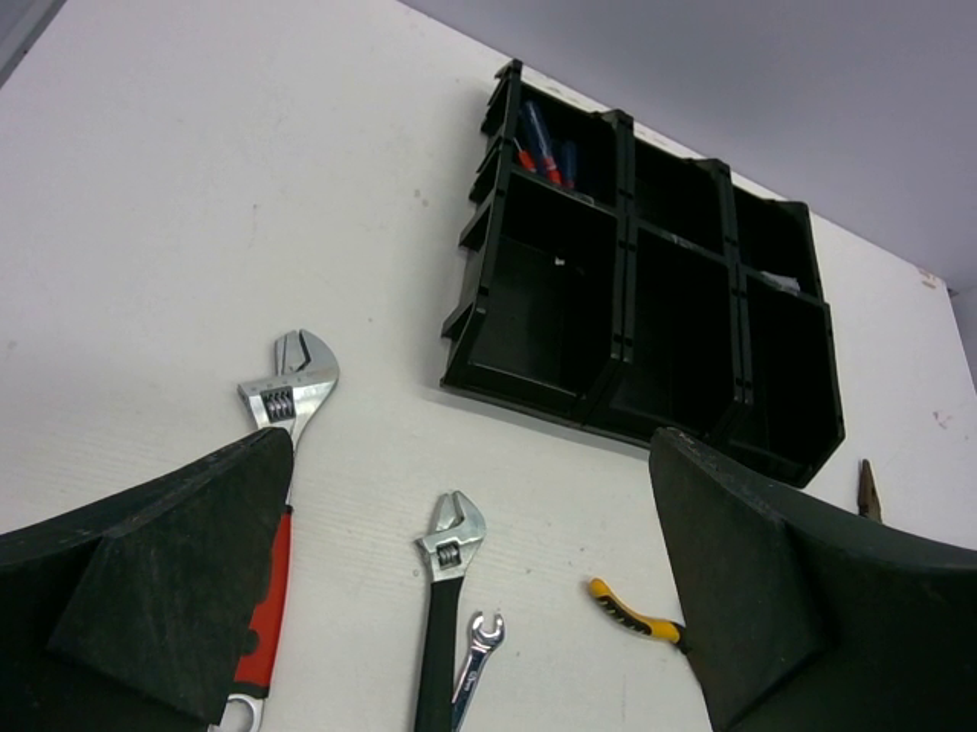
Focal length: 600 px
<question>Lateral offset, tool tip to the black wrench at (444, 612)? Give it in metres. Positive means right.</question>
<answer>-0.026</answer>
<question>The distance from the gripper fingertips to the tray at (519, 389) is what? Give it in metres.</question>
<answer>0.303</answer>
<question>How far to go forward till I'm level with the black wrench at (444, 612)? Give it in metres.</question>
<answer>0.045</answer>
<question>The small spanner at (477, 648): how far in front of the fingers, along the direction the hand points? Give it in metres.</question>
<answer>0.027</answer>
